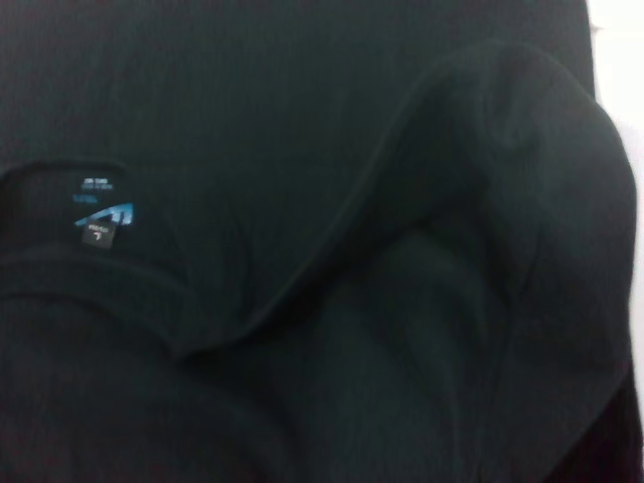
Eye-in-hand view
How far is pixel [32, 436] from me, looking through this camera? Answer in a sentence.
In camera coordinates, pixel [32, 436] has a depth of 0.290 metres.

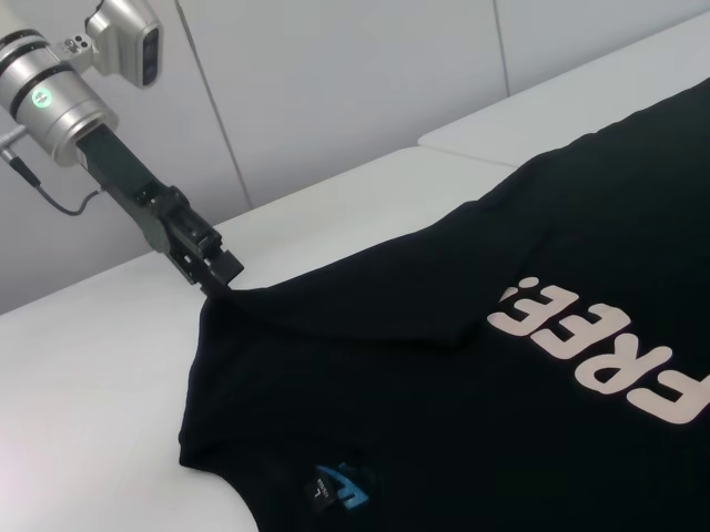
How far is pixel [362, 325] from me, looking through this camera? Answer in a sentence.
In camera coordinates, pixel [362, 325] has a depth of 0.483 metres.

